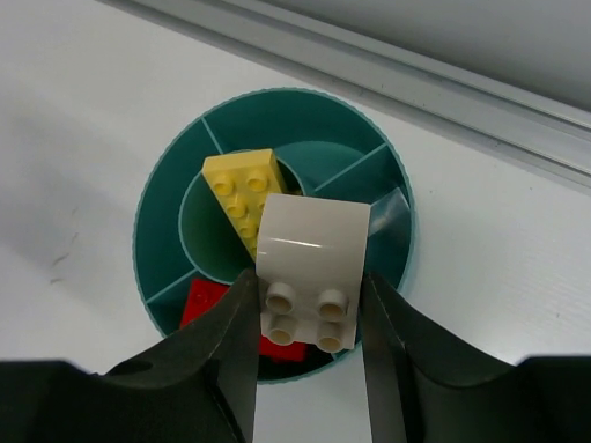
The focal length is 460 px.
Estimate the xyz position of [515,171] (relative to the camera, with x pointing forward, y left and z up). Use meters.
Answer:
(0.283, -0.141, 0.032)

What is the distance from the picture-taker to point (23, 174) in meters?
0.411

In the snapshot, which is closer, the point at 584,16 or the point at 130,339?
the point at 584,16

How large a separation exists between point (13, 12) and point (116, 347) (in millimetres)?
360

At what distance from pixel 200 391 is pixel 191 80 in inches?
13.69

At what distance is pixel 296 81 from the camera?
0.345 m

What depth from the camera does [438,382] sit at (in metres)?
0.061

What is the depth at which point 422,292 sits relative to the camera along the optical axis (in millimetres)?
284

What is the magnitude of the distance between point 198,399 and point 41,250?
1.235 feet

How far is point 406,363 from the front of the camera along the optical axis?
0.078m

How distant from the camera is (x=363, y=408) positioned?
279mm

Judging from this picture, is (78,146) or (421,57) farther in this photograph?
(78,146)

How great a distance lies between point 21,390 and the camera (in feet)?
0.111

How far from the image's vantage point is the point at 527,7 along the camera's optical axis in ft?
0.815

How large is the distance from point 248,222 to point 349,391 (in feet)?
0.442

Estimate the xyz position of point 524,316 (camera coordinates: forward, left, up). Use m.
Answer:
(0.262, -0.136, -0.056)

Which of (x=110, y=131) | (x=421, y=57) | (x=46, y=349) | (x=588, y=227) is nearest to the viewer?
(x=588, y=227)

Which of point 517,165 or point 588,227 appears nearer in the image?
point 588,227

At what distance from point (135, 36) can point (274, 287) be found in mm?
352

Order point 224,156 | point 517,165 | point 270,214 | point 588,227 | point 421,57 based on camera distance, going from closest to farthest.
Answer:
point 270,214 < point 224,156 < point 588,227 < point 517,165 < point 421,57

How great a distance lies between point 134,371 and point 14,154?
0.423 metres

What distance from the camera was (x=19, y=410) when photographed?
33 mm

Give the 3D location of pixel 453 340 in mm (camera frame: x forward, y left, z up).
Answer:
(88, -31, -23)
